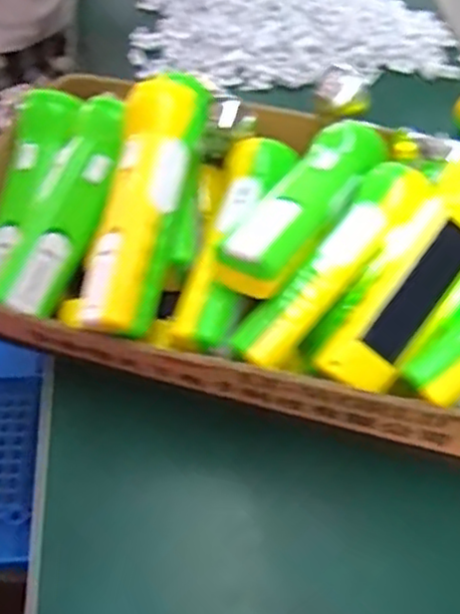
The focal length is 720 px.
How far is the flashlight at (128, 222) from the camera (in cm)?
45.9
